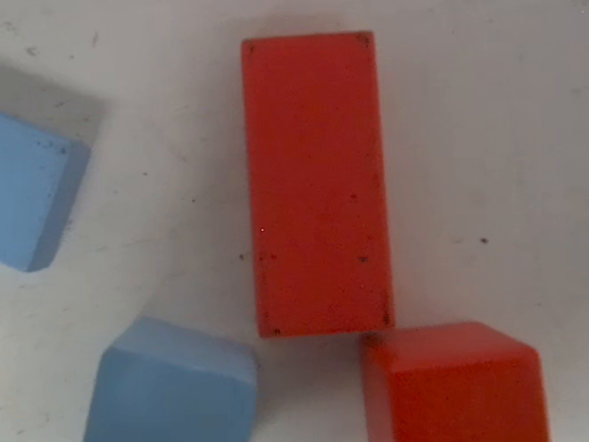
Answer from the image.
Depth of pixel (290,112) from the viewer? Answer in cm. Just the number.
12.8
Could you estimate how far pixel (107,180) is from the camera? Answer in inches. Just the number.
5.5
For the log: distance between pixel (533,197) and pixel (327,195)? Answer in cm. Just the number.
5.2
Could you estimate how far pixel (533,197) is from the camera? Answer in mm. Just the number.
149
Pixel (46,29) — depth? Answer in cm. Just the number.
13.6
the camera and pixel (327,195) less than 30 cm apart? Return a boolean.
true
